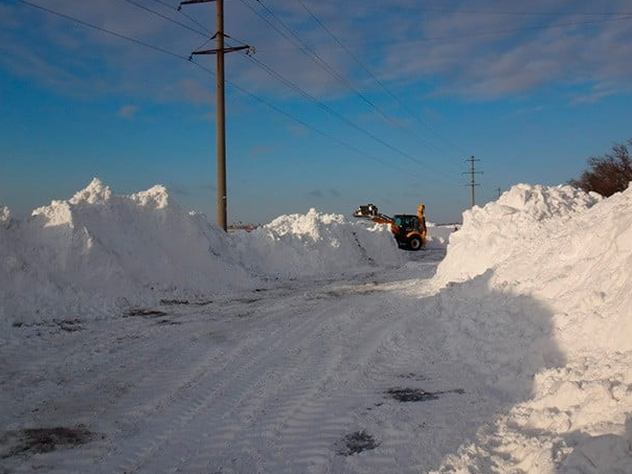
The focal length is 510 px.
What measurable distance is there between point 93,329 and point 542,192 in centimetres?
1364

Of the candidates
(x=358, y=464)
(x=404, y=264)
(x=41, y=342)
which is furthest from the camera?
(x=404, y=264)

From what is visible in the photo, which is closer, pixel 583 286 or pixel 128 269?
pixel 583 286

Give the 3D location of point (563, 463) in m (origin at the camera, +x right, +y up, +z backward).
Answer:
(1.74, -1.59, -3.60)

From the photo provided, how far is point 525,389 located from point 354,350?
2.96 metres

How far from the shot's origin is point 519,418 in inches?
192

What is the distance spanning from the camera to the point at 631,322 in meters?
5.41

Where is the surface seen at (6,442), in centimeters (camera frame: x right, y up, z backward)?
(-280, -186, -480)

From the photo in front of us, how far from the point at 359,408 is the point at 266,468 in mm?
1539

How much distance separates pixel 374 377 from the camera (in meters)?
6.64

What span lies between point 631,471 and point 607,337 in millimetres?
2787

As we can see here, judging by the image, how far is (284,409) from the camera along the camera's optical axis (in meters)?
5.52

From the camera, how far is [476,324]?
8.28 meters

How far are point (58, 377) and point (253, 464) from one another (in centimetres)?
360

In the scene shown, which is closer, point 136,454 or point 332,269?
point 136,454

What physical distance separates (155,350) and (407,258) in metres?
21.7

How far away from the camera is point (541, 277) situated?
8.49 metres

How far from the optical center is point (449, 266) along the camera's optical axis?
53.5 ft

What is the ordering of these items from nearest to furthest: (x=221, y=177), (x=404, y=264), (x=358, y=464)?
(x=358, y=464) < (x=221, y=177) < (x=404, y=264)

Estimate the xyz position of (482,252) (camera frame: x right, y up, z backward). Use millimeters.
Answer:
(4898, -459, -14846)

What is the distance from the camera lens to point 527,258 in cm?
997

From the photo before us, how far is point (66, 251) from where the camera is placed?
1232 cm

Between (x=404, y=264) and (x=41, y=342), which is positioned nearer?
(x=41, y=342)
